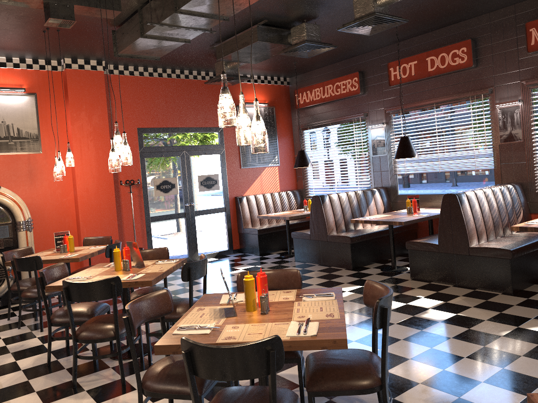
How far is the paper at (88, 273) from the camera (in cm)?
446.4
